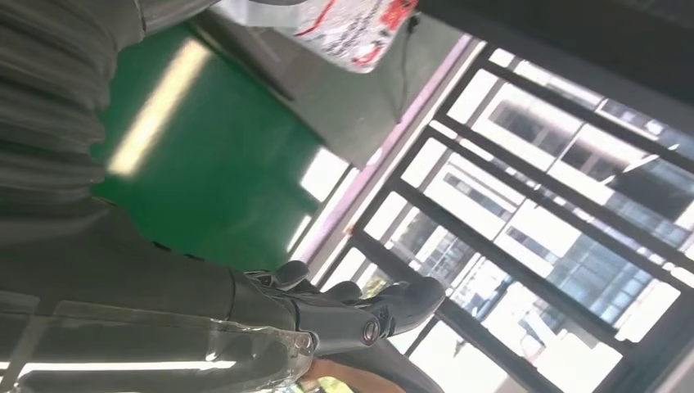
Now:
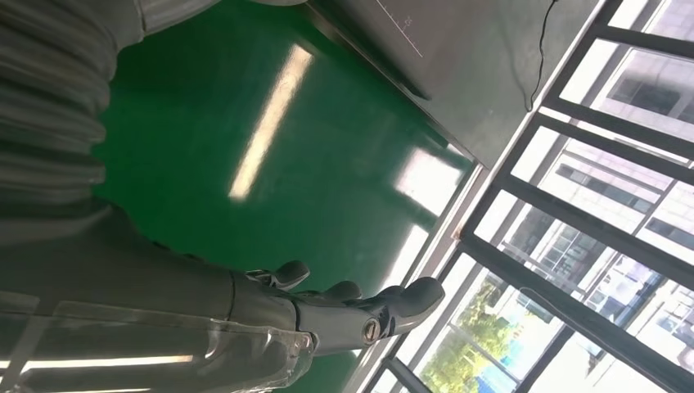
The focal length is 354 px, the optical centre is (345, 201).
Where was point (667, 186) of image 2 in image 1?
[521, 201]
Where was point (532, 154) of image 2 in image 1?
[421, 162]
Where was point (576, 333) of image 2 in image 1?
[446, 324]
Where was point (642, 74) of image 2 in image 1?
[516, 105]
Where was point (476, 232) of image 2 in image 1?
[366, 230]
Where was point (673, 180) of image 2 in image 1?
[525, 198]
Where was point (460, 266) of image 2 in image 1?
[350, 260]
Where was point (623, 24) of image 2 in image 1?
[500, 63]
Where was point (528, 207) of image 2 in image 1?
[415, 210]
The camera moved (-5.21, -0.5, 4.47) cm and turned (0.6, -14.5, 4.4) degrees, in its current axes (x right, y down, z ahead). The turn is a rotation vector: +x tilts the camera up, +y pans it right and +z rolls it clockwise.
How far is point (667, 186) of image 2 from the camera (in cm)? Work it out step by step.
Same point in image 1: (521, 201)
Lens distortion: small
Without the rotation = (521, 201) rotated by (-0.6, 14.5, -4.4) degrees = (651, 185)
Shift in x = 651 − 667 = -16 px
Pixels from centre = 651 − 345 = 306 px
Depth = (focal length × move right − pixels from centre × move ahead) ÷ shift = (354 × (-5.21) − 306 × 4.47) ÷ (-16) = (-1844.34 − 1367.82) ÷ (-16) = -3212.16 ÷ (-16) = 200.8 cm
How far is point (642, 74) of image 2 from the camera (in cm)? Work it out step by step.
Same point in image 1: (516, 105)
Lens distortion: small
Without the rotation = (516, 105) rotated by (-0.6, 14.5, -4.4) degrees = (634, 74)
Shift in x = 634 − 642 = -8 px, too small to triangulate
Depth ≈ 218.1 cm
